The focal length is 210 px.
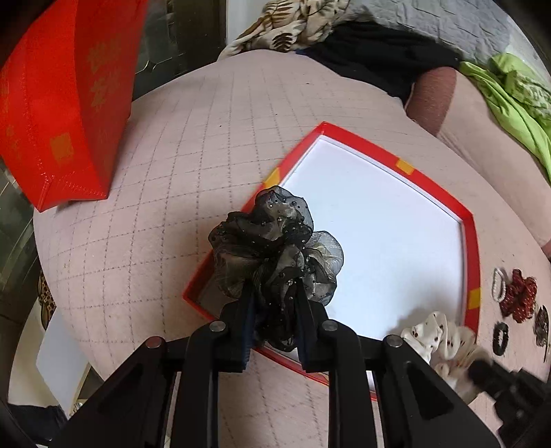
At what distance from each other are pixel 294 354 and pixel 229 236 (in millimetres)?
97

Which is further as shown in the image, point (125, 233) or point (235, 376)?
point (125, 233)

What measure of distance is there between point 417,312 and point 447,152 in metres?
0.42

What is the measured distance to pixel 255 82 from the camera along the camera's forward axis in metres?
0.37

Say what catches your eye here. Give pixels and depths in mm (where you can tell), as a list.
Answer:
- dark grey sheer scrunchie [276,241]: 120 mm
- red gift bag [59,103]
- red-rimmed white tray [372,221]: 201 mm
- green cloth [510,100]

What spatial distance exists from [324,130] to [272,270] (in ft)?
0.74

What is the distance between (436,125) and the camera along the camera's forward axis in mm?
377

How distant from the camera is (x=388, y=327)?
148mm

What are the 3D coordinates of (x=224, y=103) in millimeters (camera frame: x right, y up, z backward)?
(-86, 220, -313)

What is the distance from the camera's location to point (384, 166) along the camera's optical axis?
0.24 m

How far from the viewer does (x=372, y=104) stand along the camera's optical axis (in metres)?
0.37

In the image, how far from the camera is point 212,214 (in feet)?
0.64

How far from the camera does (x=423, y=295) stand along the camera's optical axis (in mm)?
164

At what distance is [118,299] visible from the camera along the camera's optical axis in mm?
143

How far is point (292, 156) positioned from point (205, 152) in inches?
4.35

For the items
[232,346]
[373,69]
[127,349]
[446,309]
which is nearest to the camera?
[232,346]

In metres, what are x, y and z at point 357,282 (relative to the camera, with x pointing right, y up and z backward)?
(0.071, -0.044, -0.167)

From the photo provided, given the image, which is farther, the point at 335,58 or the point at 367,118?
the point at 335,58
